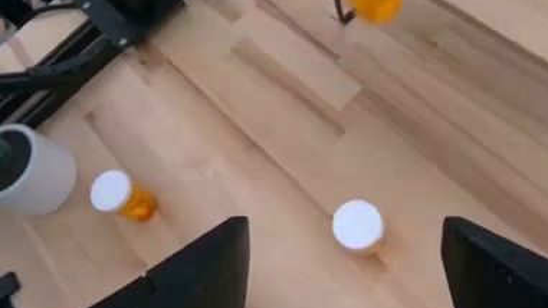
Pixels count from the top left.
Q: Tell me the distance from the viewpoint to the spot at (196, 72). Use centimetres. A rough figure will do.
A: Looks like 62 cm.
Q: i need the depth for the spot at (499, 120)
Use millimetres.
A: The depth is 482 mm.
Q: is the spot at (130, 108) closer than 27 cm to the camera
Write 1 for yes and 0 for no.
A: 0
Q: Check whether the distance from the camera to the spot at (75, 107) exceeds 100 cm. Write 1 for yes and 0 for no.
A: 0
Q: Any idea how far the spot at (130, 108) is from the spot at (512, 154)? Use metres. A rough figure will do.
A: Approximately 0.47 m.
